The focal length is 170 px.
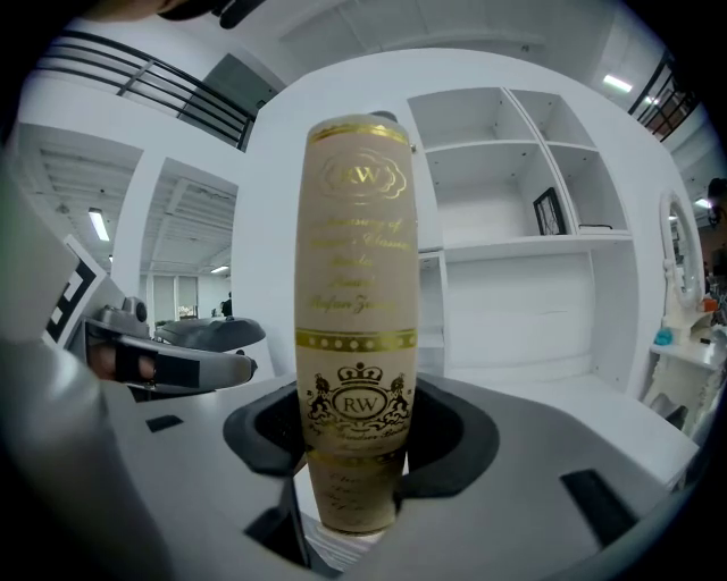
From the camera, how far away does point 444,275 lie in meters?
0.421

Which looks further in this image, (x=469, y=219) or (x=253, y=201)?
(x=253, y=201)

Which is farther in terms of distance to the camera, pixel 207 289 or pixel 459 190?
pixel 207 289

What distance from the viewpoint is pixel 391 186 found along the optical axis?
0.061 m

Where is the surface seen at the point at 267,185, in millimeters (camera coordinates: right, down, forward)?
(-769, -825, 1146)

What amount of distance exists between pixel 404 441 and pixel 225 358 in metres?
0.130

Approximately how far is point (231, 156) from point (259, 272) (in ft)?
4.832

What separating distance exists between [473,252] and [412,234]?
498 mm

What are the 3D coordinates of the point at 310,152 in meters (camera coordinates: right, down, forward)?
(-0.025, -0.063, 0.065)

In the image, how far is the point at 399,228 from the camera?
0.204 feet

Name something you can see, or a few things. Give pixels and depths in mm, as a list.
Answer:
- book [359, 262]: 57 mm
- white shelves [516, 245]: 368 mm

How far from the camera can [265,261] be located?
1.077 metres

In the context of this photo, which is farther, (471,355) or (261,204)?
(261,204)

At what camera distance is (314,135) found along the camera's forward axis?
64mm

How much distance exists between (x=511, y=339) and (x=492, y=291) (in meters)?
0.205

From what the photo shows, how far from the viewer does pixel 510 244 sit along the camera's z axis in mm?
364

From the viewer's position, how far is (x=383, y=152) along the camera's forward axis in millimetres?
60

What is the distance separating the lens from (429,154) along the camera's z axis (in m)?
0.437
